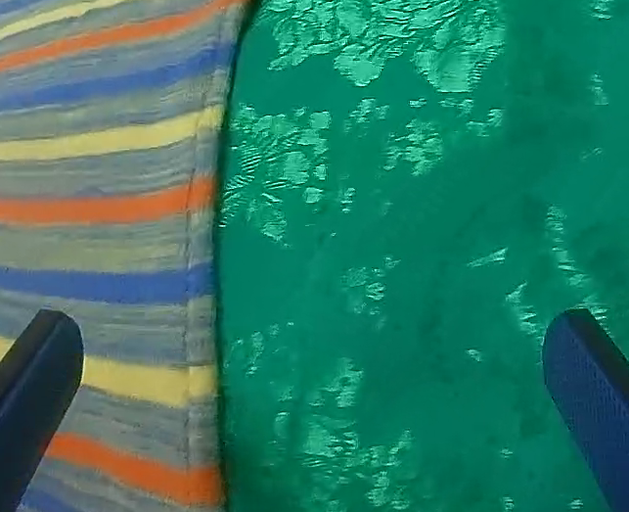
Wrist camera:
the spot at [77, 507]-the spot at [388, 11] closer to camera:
The spot at [77, 507]
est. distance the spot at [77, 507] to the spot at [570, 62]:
19 centimeters
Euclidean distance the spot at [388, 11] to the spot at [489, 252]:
9 centimeters
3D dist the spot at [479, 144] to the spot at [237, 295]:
8 centimeters
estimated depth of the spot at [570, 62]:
15 centimeters
